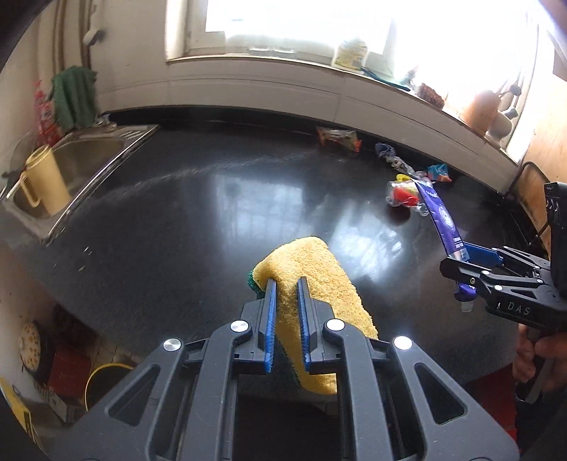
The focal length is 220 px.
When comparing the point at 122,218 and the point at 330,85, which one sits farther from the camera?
the point at 330,85

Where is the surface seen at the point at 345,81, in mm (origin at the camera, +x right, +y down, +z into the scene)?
(137, -332, 390)

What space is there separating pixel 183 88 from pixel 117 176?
29.7cm

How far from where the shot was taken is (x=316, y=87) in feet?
1.355

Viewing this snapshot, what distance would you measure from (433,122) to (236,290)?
1.872 ft

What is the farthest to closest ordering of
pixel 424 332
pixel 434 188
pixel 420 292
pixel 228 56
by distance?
pixel 434 188 → pixel 228 56 → pixel 420 292 → pixel 424 332

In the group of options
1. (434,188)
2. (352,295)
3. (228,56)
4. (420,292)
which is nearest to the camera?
(352,295)

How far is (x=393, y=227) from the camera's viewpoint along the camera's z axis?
0.316m

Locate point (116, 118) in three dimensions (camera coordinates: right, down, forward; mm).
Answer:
(-537, -360, 476)

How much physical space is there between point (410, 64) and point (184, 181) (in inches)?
21.99

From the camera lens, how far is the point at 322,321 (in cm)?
8.7

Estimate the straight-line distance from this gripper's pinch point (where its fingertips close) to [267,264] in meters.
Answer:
0.018

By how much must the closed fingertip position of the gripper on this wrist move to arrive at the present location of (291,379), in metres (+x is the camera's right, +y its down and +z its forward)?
(0.007, 0.101, 0.035)

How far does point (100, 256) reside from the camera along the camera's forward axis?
20.8 centimetres

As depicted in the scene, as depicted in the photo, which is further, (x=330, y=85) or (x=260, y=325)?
(x=330, y=85)

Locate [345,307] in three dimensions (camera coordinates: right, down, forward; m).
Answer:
(0.039, 0.049, 0.129)

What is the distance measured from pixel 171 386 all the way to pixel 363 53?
0.589m

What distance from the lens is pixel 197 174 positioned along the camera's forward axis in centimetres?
33.5

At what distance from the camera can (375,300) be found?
231 mm

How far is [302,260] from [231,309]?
0.346 ft

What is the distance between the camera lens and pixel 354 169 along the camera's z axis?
0.412 meters

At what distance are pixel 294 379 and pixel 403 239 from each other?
10.02 inches

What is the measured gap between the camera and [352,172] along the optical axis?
0.403m

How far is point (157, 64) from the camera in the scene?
37.6cm

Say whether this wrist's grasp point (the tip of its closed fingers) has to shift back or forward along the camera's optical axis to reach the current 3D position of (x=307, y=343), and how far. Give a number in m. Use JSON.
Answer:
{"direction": "back", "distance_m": 0.055}

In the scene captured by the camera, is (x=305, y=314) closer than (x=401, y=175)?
Yes

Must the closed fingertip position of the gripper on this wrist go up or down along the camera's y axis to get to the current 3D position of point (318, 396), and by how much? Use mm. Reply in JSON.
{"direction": "down", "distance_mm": 117}
